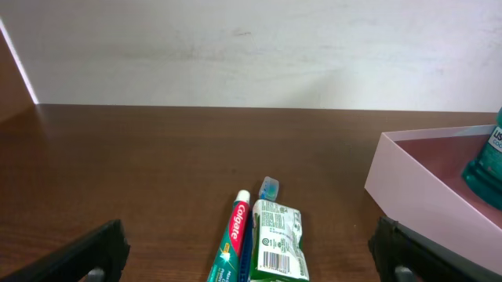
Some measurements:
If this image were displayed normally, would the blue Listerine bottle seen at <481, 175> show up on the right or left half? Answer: right
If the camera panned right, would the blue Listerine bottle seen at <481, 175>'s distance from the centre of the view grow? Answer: no
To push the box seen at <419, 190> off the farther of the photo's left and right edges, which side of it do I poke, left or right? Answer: right
